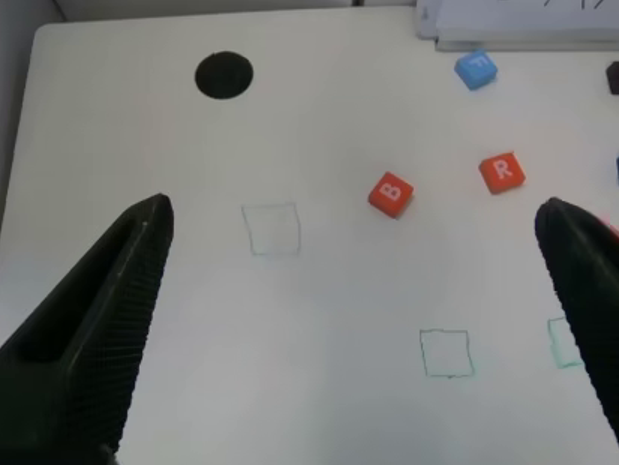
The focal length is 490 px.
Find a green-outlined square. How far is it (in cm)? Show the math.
Pixel: (444, 344)
Edge pixels: (422, 355), (470, 351)
Size in the image = sqrt((470 - 422)^2 + (355 - 351)^2) = 48 px
Real size ≈ 4.0 cm
Depth = focal length * real size / size in the image = 490 * 4.0 / 48 = 40.8 cm
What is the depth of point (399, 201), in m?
0.425
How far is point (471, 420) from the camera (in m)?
0.376
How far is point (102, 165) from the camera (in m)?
0.455
